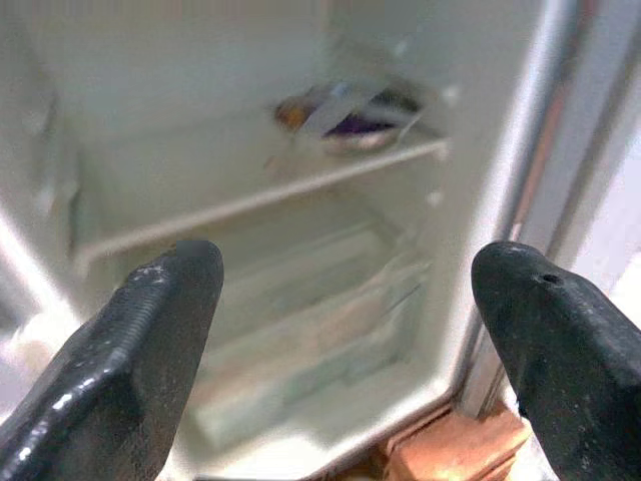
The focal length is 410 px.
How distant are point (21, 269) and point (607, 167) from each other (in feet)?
1.348

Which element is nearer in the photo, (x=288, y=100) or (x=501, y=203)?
(x=501, y=203)

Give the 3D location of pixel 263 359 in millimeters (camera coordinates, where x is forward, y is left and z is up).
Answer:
(473, 69, -138)

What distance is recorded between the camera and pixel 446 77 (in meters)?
0.429

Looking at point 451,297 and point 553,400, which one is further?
point 451,297

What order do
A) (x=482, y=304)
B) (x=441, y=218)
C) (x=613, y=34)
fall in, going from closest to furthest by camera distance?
(x=482, y=304)
(x=613, y=34)
(x=441, y=218)

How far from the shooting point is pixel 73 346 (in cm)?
6.0

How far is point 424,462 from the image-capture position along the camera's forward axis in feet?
2.019

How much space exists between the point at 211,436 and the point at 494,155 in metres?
0.472

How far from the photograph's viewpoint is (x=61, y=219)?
0.940 feet

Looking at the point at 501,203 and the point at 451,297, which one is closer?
the point at 501,203

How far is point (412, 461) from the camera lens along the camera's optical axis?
0.618 metres

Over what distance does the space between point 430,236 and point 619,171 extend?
10.09 inches

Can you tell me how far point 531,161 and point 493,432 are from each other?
1.548ft

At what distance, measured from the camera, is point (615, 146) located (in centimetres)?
31.5

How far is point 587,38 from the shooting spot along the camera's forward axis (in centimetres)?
29.7

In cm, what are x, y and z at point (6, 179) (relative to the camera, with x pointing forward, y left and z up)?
(21.9, 17.3, 3.4)

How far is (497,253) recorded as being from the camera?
96 millimetres

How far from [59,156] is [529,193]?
0.422 m

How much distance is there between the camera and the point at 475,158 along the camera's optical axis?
431mm

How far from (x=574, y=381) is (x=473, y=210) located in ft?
1.376

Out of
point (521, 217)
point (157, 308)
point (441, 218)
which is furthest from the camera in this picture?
point (441, 218)

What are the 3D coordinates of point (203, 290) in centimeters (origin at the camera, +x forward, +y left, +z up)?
(8.8, 2.6, -1.1)
